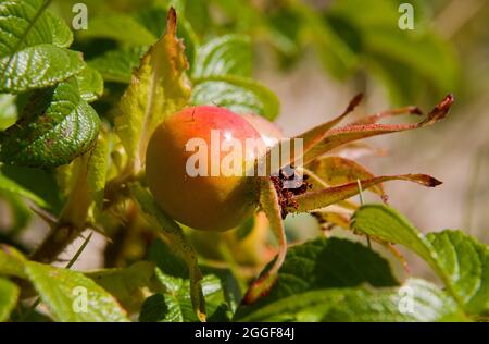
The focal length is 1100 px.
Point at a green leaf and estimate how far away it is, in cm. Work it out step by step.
Position in the image: (362, 306)
Opposite edges: (236, 319), (455, 304)
Span in the image = sqrt((455 - 236)**2 + (319 - 304)**2) = 220 px
Physical span ~ 3.8 cm
Depth = focal length * physical span / span in the image = 1100 * 3.8 / 220 = 19.0 cm
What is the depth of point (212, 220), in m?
0.20
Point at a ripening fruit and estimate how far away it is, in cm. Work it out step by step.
Position in the image: (203, 168)
Opposite edges: (191, 108), (217, 230)
Span in the image = sqrt((217 - 191)**2 + (230 - 108)**2) = 125 px
Physical span ~ 2.3 cm
Depth = focal length * physical span / span in the image = 1100 * 2.3 / 125 = 20.2 cm
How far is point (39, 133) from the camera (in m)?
0.20
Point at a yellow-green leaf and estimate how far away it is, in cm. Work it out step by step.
Position in the image: (152, 94)
Opposite edges: (129, 162), (175, 13)
Span in the image = sqrt((175 - 129)**2 + (162 - 13)**2) = 156 px
Physical span ~ 3.1 cm
Depth = focal length * physical span / span in the image = 1100 * 3.1 / 156 = 21.9 cm
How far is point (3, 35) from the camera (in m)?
0.19
